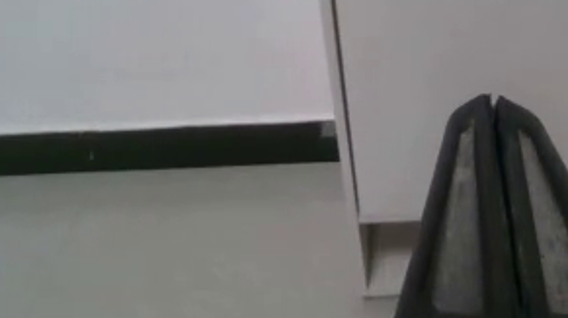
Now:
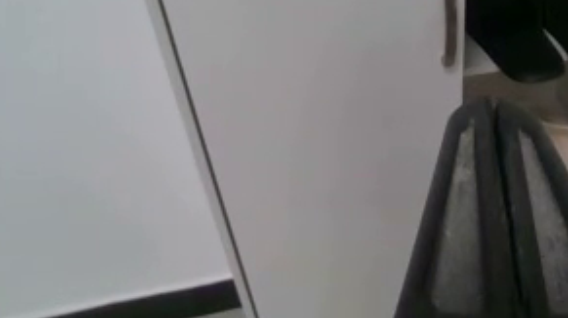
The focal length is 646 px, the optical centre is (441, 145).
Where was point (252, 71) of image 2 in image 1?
out of view
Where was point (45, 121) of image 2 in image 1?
out of view
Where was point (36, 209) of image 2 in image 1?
out of view
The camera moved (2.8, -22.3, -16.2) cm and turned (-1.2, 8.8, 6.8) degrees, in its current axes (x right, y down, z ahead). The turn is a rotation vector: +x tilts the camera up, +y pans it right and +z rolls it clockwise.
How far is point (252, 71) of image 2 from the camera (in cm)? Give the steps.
Same point in image 1: out of view, so can't triangulate
Estimated depth ≈ 48.2 cm
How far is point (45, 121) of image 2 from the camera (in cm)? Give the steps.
Same point in image 1: out of view, so can't triangulate
Estimated depth ≈ 73.5 cm
